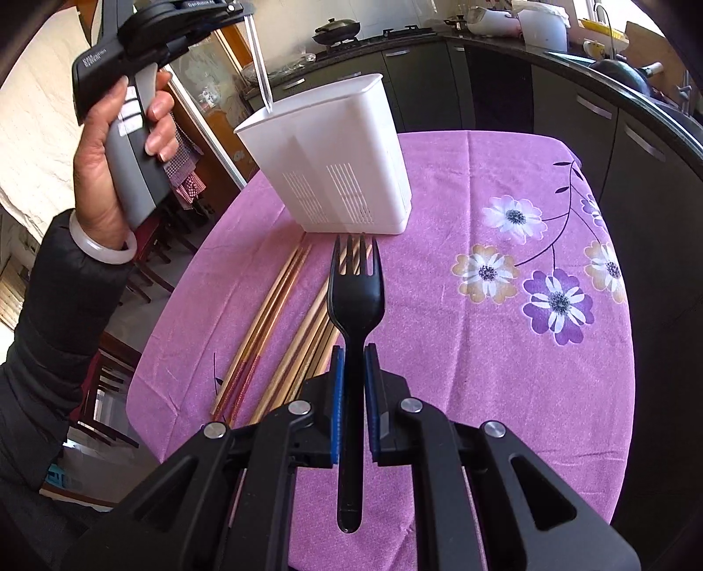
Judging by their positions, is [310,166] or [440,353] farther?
[310,166]

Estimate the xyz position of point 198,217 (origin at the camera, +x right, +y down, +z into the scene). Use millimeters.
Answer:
(-1346, -652, 2097)

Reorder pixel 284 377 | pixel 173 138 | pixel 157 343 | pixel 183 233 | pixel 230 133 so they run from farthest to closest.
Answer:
pixel 183 233 > pixel 230 133 > pixel 157 343 > pixel 284 377 > pixel 173 138

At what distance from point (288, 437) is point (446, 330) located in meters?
0.169

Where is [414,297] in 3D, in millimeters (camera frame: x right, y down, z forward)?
(57, 6, 232)

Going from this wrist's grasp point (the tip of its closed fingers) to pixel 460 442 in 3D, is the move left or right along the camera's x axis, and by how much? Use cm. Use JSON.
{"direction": "right", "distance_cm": 3.2}

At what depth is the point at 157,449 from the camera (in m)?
0.224

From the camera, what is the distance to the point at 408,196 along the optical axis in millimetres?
269

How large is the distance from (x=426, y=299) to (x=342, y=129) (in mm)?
156

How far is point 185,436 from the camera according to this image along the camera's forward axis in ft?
0.739

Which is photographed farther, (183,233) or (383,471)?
(183,233)

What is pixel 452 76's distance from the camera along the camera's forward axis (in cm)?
118.1

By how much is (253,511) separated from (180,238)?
217.7 centimetres

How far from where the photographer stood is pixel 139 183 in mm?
128

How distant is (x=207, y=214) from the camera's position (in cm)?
207.0

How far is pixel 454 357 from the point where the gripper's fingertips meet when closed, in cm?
10.1

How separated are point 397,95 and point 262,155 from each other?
5.183ft

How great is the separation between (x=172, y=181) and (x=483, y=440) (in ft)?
4.749

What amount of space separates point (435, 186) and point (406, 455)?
309 millimetres

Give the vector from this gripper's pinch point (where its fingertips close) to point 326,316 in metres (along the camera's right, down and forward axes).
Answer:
(-0.022, -0.012, 0.120)

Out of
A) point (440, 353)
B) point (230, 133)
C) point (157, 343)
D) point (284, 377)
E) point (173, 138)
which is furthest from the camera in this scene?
point (230, 133)

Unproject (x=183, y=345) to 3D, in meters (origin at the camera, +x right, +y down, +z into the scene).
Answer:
(-0.216, 0.072, 0.302)

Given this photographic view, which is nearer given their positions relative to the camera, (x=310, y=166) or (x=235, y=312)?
(x=310, y=166)

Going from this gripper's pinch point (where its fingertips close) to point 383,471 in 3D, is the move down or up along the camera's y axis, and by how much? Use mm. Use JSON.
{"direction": "down", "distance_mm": 93}

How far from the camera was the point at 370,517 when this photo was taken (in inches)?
5.57

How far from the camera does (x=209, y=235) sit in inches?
17.12

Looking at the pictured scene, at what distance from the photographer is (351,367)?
111 millimetres
